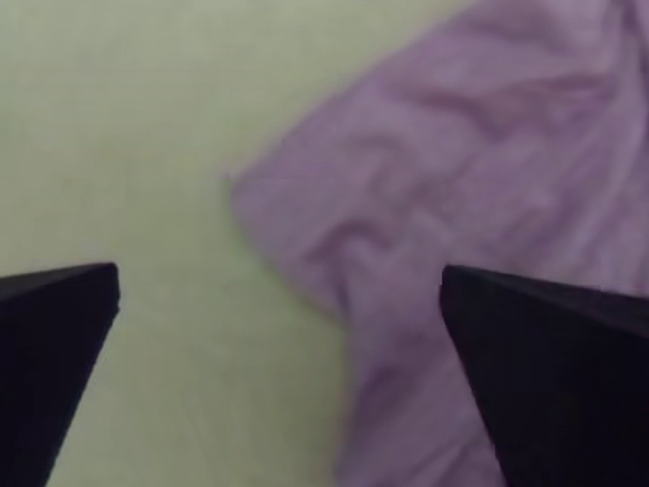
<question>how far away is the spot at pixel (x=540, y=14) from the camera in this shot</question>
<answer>197 mm.</answer>
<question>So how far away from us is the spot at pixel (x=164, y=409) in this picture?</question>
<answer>210 mm.</answer>
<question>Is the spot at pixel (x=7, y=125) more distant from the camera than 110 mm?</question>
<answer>Yes.</answer>
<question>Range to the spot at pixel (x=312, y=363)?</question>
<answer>206 mm.</answer>
